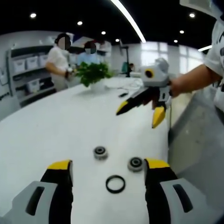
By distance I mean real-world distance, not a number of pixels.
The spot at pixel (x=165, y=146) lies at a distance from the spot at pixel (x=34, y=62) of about 238.6 cm.
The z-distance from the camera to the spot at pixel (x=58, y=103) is 70.2 cm.
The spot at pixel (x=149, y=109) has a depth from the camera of 54.1 cm.
